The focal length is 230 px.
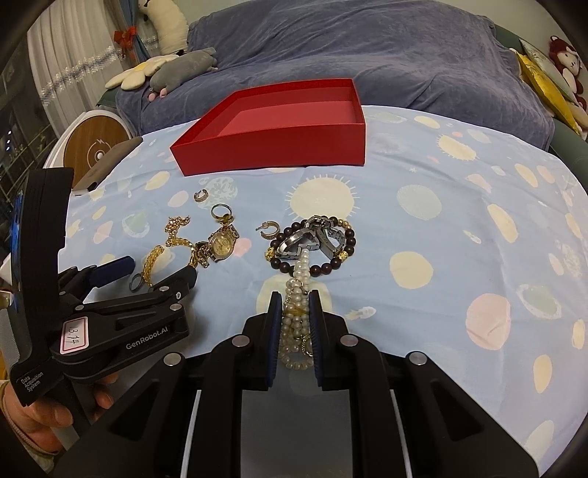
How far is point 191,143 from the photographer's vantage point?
0.24 m

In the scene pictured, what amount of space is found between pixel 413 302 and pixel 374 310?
0.096ft

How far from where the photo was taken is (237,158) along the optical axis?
0.815ft

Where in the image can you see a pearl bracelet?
[298, 316]

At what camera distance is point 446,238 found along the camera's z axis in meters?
0.16

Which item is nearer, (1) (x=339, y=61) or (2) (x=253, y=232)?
(2) (x=253, y=232)

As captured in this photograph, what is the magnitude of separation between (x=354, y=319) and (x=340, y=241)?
0.07 m

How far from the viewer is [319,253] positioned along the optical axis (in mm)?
175

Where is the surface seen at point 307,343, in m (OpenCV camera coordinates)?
(0.007, 0.055, 0.110)

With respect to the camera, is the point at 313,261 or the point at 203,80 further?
the point at 203,80

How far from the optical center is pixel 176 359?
6.2 cm

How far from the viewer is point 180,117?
863 mm

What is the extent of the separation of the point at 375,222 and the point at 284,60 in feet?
3.61

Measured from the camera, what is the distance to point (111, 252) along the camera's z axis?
212mm

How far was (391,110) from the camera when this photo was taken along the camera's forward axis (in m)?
0.33

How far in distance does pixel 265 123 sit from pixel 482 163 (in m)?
0.35

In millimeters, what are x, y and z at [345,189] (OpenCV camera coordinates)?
(50, -48, 215)

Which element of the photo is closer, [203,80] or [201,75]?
[203,80]
